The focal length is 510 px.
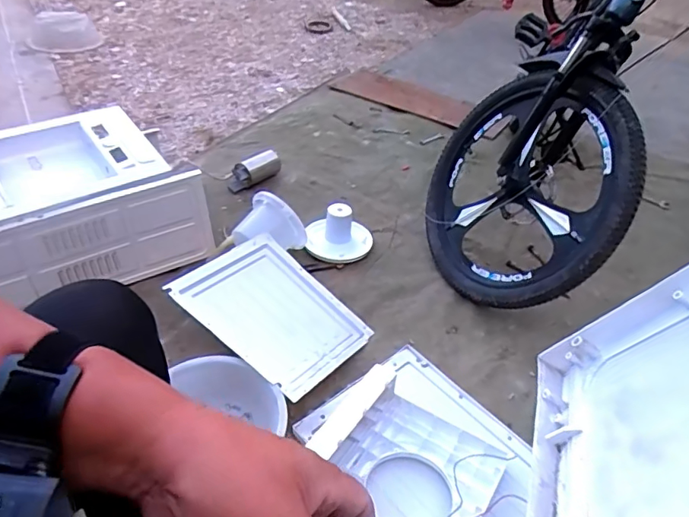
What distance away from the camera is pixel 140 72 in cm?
229.9

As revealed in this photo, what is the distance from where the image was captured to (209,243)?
126.8 cm

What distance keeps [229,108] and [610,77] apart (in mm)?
1409

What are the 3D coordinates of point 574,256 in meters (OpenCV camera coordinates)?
(0.442, -0.004, 0.982)

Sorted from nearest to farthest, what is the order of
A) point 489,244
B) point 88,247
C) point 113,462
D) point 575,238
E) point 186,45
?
1. point 113,462
2. point 575,238
3. point 88,247
4. point 489,244
5. point 186,45

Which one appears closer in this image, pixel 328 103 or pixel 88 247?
pixel 88 247

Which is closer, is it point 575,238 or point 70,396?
point 70,396

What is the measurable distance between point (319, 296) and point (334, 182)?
0.546 m

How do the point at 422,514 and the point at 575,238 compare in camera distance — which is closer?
the point at 422,514

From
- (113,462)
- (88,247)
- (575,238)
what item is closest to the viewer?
(113,462)

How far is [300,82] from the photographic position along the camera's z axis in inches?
84.19

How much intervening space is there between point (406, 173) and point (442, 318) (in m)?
0.593

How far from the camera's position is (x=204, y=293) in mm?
1065

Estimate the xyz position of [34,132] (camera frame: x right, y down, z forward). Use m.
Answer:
(-0.742, -0.302, 1.226)

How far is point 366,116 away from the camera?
1.870 meters

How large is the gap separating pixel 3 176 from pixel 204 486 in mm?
1223

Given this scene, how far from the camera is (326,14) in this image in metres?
2.650

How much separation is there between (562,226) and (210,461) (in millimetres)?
948

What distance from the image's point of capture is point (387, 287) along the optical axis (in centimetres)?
124.2

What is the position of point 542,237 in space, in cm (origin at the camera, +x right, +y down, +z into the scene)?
(53.3, -5.6, 137.7)

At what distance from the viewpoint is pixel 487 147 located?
5.595ft

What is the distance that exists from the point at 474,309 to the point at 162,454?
100.4 centimetres

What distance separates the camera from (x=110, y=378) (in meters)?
0.272
